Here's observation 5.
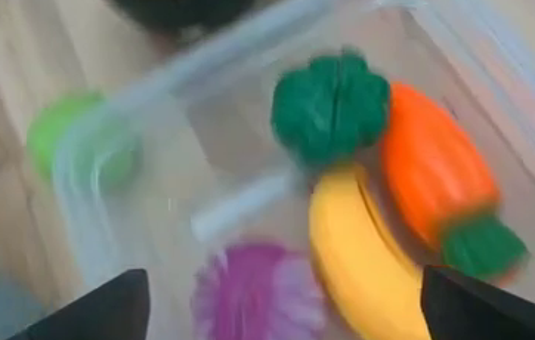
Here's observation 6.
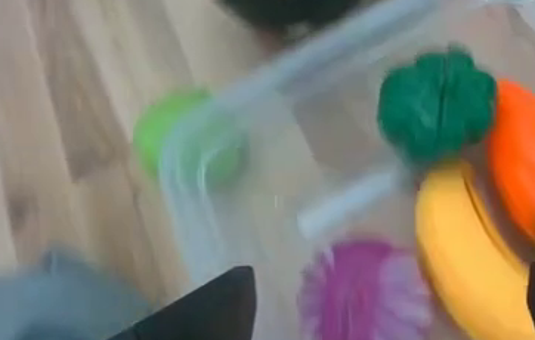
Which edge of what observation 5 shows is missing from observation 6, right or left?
Right
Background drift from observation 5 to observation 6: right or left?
Right
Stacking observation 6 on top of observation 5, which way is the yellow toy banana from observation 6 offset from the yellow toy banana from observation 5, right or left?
Right
